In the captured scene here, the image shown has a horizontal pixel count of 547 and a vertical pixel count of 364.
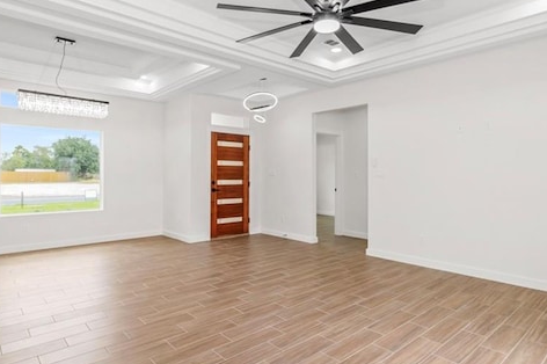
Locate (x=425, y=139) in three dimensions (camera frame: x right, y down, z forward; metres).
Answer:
(2.29, -0.63, 5.16)

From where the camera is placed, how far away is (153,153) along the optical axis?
305 inches

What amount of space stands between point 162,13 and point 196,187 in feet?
12.4

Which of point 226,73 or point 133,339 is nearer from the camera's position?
point 133,339

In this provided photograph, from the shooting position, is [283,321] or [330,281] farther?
[330,281]

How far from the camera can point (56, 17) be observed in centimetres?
366

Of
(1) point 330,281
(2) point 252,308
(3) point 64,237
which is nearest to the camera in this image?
(2) point 252,308

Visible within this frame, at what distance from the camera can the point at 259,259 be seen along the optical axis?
18.7 feet

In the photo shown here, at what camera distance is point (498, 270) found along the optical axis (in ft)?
14.5

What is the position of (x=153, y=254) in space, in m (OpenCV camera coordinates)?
(-2.06, 1.25, 6.02)

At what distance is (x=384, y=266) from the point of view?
5.22 meters

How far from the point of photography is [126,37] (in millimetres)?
4162

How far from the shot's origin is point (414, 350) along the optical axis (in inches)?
107

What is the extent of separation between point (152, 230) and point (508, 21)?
7.22 meters

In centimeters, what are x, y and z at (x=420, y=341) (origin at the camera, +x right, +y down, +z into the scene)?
(122, 133, 286)

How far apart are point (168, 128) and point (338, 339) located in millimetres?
6131

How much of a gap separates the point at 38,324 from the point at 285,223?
16.5 feet

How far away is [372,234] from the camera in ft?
19.2

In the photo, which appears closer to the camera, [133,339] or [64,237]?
[133,339]

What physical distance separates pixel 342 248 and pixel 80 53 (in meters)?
5.62

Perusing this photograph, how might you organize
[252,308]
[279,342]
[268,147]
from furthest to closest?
[268,147]
[252,308]
[279,342]

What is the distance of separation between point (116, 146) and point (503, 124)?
6.78 meters

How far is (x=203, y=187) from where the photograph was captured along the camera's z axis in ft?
23.6
